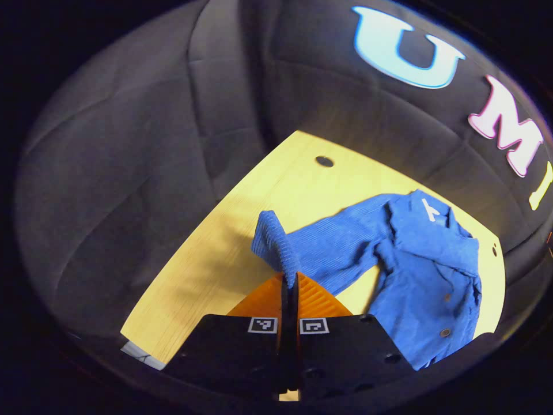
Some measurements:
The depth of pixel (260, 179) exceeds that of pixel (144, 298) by 21 cm.
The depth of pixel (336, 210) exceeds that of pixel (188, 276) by 13 cm.
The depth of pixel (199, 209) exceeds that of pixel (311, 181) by 39 cm.
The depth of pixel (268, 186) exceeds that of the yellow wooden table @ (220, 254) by 12 cm.
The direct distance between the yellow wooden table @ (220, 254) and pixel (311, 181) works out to 28 cm.
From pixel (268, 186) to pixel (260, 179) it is 3 cm.
